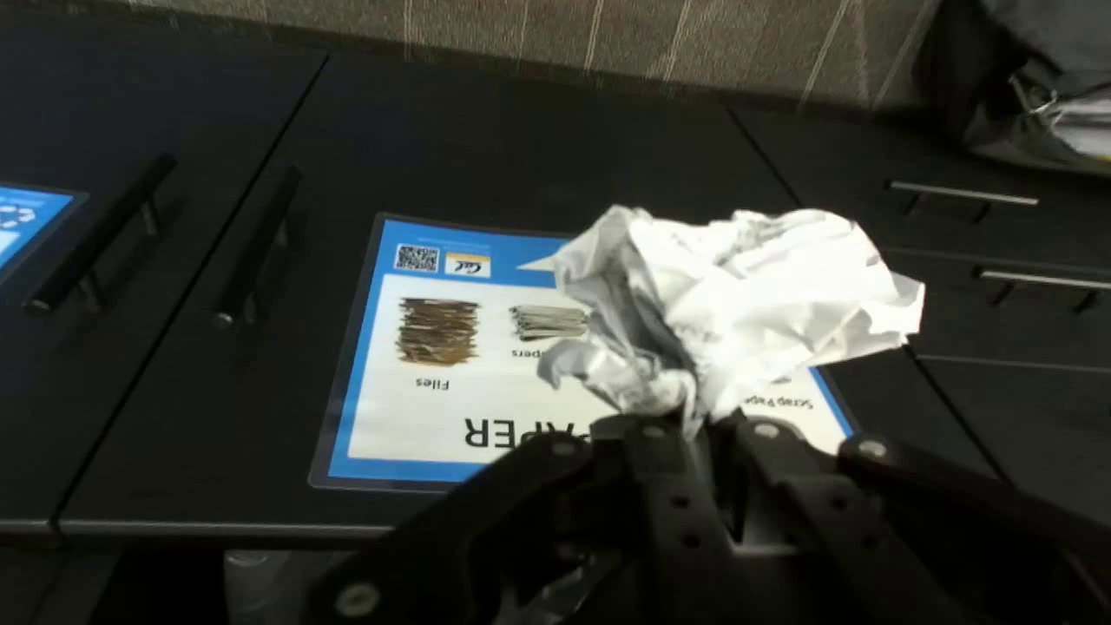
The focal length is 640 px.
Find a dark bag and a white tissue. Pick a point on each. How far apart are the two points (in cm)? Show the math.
Dark bag: pixel (1012, 68), depth ≈ 70.6 cm
White tissue: pixel (739, 300), depth ≈ 13.3 cm
Offset in the image plane ≈ 53.9 cm
Depth offset = 70.6 - 13.3 = 57.3 cm
Straight-line distance = √(offset in the image plane² + depth offset²) = √(53.9² + 57.3²) = 78.7 cm
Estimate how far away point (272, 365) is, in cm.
32.6
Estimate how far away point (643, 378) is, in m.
0.142
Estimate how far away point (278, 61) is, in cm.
63.8
